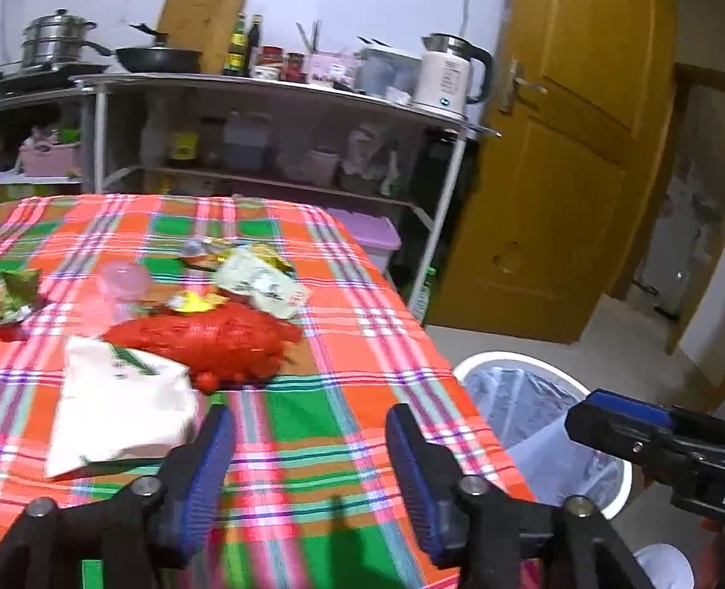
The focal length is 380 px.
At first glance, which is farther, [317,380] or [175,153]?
[175,153]

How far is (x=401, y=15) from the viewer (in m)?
1.117

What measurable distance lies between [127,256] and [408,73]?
104.7 cm

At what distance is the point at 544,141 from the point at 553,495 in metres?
1.091

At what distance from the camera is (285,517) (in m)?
0.163

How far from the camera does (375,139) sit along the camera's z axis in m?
1.108

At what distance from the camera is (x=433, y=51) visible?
856 millimetres

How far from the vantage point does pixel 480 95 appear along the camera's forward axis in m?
0.928

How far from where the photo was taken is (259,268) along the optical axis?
336mm

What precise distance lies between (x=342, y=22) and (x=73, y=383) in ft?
4.602

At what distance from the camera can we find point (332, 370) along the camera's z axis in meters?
0.274

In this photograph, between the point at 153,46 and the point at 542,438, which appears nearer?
the point at 542,438

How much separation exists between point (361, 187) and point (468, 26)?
81.6 cm

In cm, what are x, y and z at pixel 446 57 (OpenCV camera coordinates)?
(24.0, -62.1, 83.4)

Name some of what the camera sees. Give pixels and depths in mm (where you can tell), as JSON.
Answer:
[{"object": "crumpled green wrapper", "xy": [18, 294], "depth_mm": 198}, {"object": "clear pinkish plastic cup", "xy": [122, 285]}, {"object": "pale printed wrapper", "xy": [259, 285], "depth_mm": 329}, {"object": "crumpled red net bag", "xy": [214, 343]}]

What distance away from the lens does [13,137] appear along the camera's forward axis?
77.0 cm

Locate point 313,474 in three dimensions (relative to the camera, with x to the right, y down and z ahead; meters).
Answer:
(-0.025, 0.100, 0.192)

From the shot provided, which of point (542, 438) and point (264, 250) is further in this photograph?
point (542, 438)
